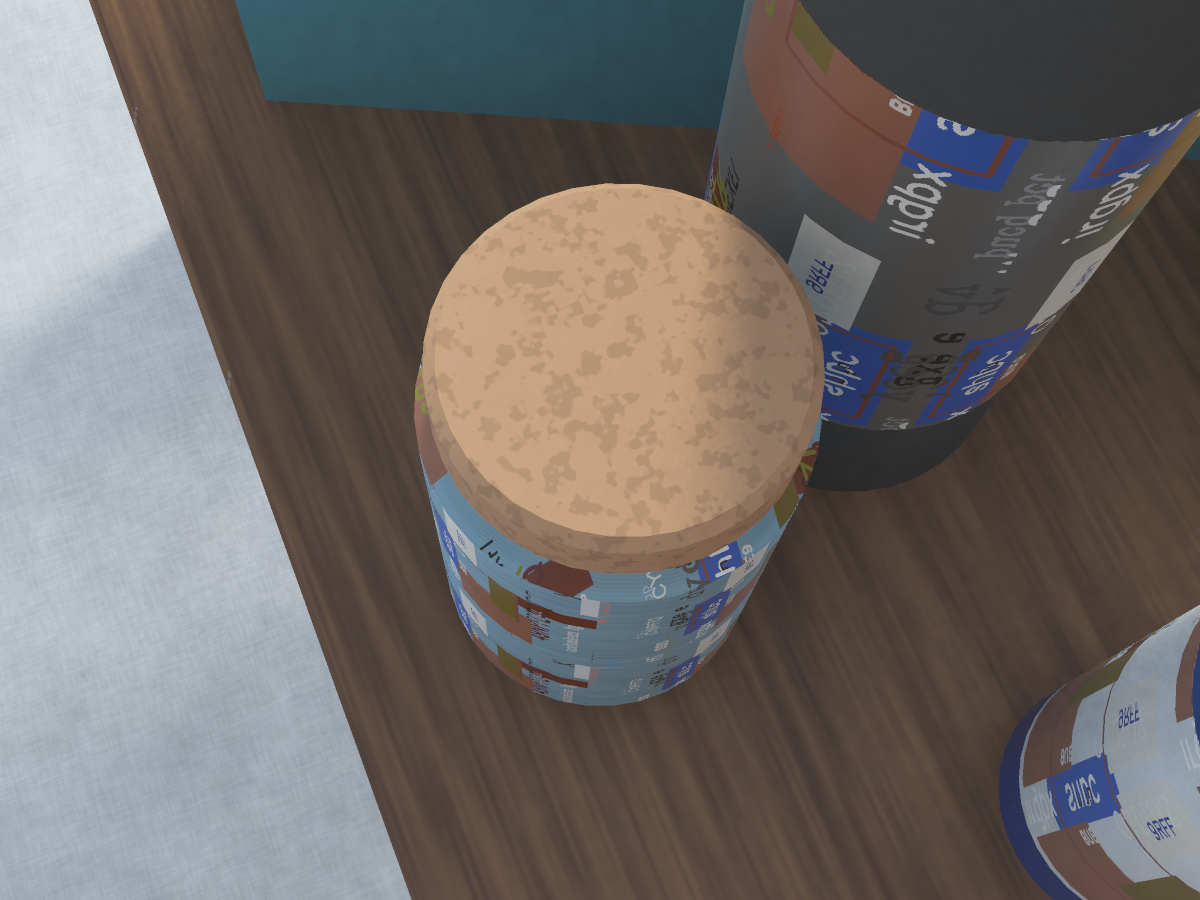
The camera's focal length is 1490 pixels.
Check: the jar at (614, 434) nearer than 10 cm to camera? -> no
Check: the surface at (958, 156) nearer than 50 cm to camera? -> yes
Check: the surface at (454, 783) nearer than 13 cm to camera? -> no
Check: the surface at (660, 625) nearer than 40 cm to camera? -> yes
Check: the surface at (146, 237) nearer than 100 cm to camera? -> no
Check: the surface at (1148, 769) nearer than 60 cm to camera? -> yes
